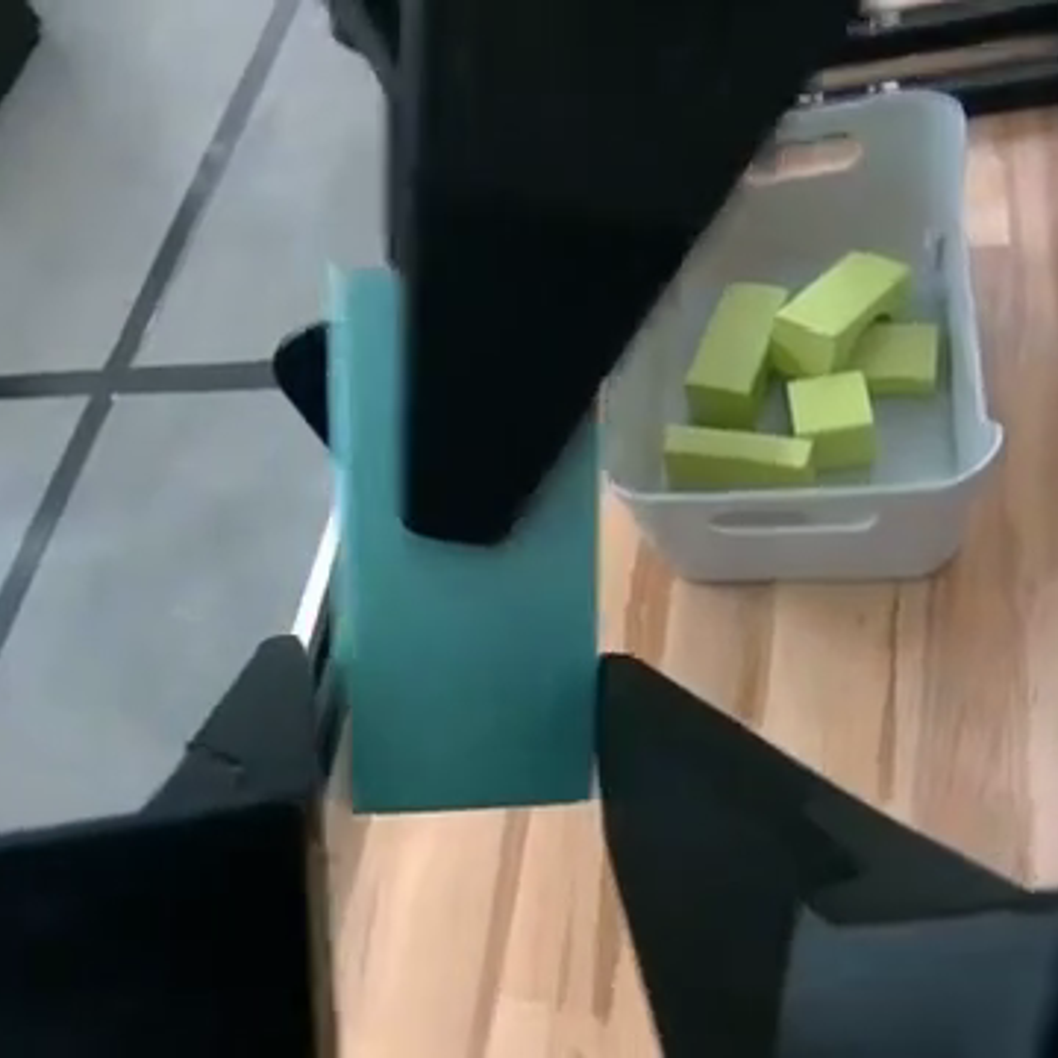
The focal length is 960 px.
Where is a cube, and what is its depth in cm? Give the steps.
Pixel: (830, 401)
Endpoints: (825, 378), (840, 468)
Size in the image = sqrt((840 - 825)^2 + (468 - 378)^2) = 91 px
True size: about 3.8 cm
Depth = focal length * true size / size in the image = 960 * 3.8 / 91 = 40.1 cm
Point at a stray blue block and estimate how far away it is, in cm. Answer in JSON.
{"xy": [462, 656], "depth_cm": 10.1}
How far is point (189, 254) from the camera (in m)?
2.237
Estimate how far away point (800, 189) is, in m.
0.437
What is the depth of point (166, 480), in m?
1.874
